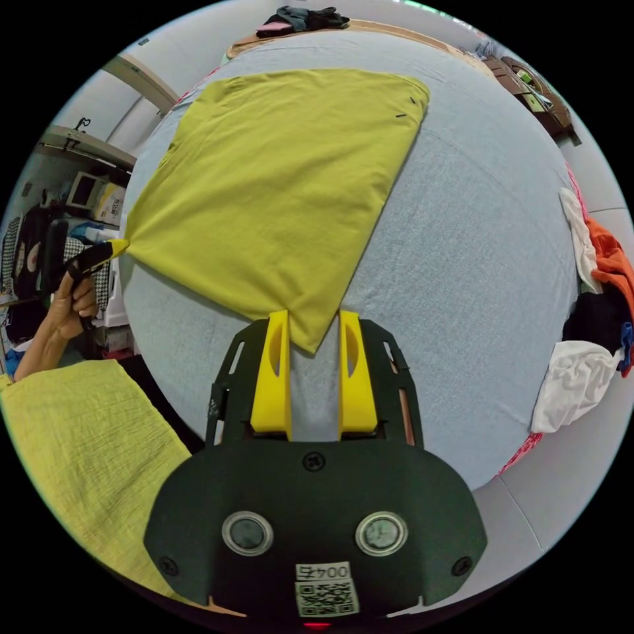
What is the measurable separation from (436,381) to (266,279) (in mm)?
307

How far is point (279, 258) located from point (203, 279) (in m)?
0.12

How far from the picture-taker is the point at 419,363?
253 millimetres

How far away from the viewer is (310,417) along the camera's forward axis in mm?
287

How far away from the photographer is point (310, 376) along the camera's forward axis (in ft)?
0.90

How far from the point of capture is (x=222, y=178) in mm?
213

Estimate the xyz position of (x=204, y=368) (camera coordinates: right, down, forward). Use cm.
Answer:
(-20.2, 8.6, 29.6)

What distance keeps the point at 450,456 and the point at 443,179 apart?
0.55m

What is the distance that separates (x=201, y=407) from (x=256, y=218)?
366 millimetres

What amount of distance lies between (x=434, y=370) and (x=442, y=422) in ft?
0.40

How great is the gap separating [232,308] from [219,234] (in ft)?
0.36

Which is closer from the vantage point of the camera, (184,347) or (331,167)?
(331,167)

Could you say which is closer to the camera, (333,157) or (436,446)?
(333,157)

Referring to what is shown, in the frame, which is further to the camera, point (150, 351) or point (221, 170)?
point (150, 351)

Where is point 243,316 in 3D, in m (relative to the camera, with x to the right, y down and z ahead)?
(-0.110, -0.009, 0.271)

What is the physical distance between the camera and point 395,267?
23.5cm

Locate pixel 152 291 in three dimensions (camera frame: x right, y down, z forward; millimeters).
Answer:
(-330, -61, 284)

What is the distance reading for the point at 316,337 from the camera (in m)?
0.25

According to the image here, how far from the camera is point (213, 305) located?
273mm

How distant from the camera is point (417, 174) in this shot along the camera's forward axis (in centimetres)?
20.6

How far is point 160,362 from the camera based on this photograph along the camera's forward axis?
0.31m
